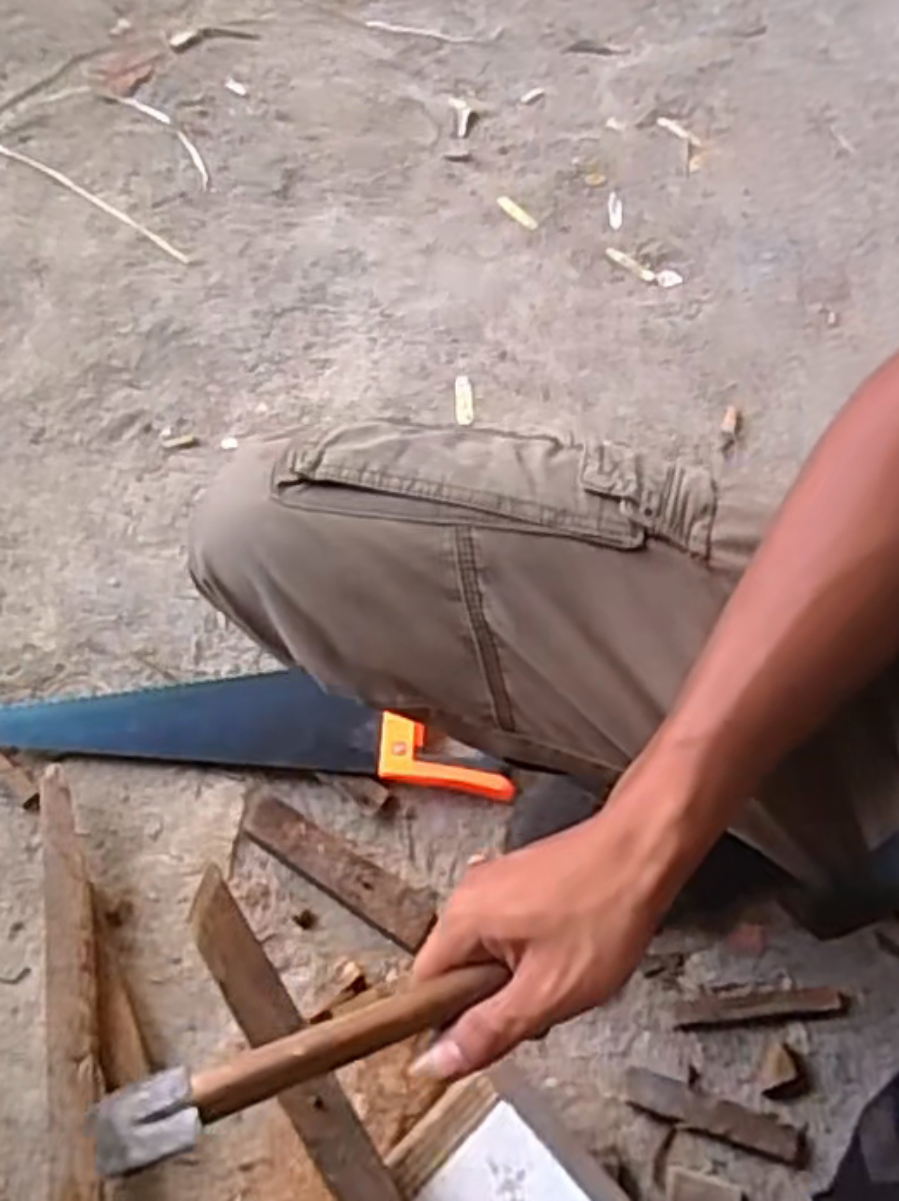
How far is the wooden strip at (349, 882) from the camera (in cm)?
71.8
